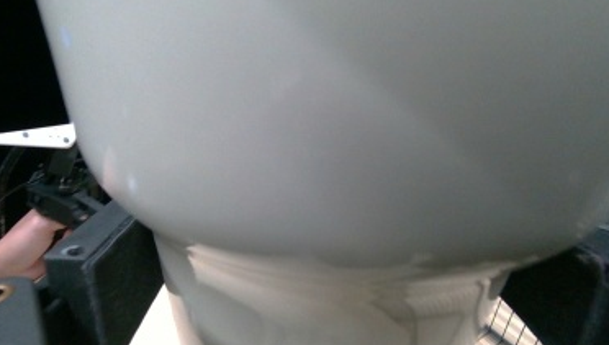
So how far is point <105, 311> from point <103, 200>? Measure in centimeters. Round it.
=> Around 36 cm
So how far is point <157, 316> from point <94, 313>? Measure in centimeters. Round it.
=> Around 35 cm
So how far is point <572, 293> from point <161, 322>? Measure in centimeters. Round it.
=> Around 38 cm
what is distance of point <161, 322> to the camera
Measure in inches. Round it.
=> Around 14 in
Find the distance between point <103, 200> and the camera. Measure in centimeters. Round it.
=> Around 38 cm
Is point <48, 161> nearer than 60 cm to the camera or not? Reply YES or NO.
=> YES
